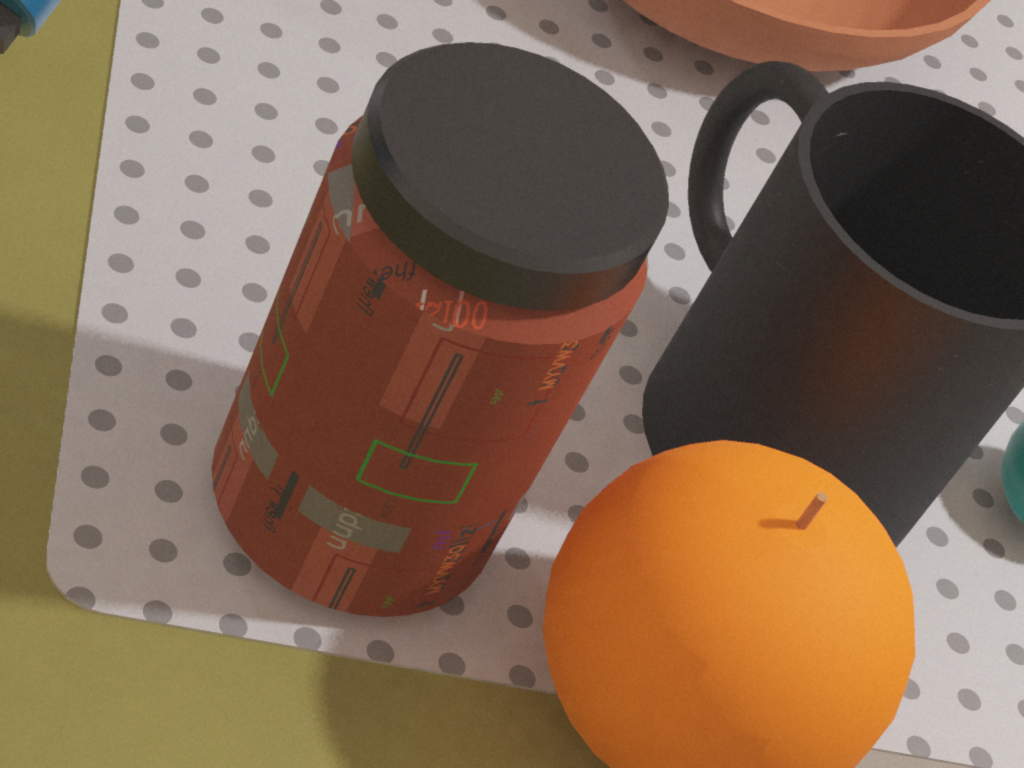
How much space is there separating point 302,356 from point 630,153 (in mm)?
80

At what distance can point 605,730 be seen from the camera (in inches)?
18.78

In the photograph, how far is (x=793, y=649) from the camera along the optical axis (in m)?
0.460

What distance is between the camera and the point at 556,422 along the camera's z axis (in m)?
0.475

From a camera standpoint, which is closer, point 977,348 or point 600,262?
point 600,262

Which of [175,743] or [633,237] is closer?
[633,237]

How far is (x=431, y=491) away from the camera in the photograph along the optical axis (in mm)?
474

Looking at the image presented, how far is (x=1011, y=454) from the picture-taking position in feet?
1.965

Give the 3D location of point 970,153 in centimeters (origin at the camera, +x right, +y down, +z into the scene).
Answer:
(11.6, -5.8, 56.6)

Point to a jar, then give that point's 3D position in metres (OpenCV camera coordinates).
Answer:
(436, 326), at (-0.015, -0.011, 0.438)

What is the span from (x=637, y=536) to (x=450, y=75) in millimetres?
104

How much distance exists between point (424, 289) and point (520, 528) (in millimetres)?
125

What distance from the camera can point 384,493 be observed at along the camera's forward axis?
47.5 cm

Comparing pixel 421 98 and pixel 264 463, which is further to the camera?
pixel 264 463

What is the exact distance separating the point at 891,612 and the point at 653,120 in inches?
9.34

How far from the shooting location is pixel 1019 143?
0.557 meters

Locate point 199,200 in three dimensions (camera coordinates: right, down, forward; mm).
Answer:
(-82, -48, 583)

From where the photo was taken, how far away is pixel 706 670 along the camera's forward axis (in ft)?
1.508
